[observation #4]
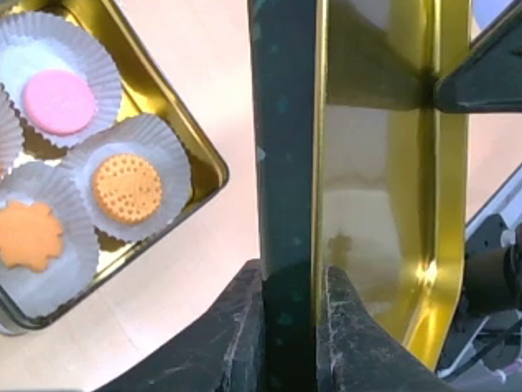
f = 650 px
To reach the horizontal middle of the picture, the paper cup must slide right.
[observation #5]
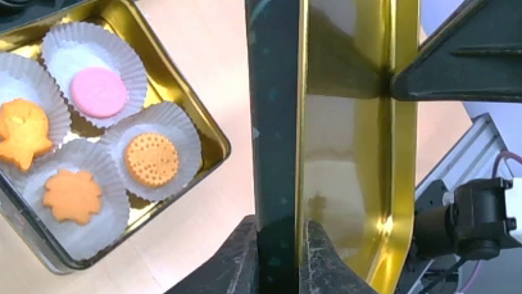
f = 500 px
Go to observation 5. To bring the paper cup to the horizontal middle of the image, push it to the right.
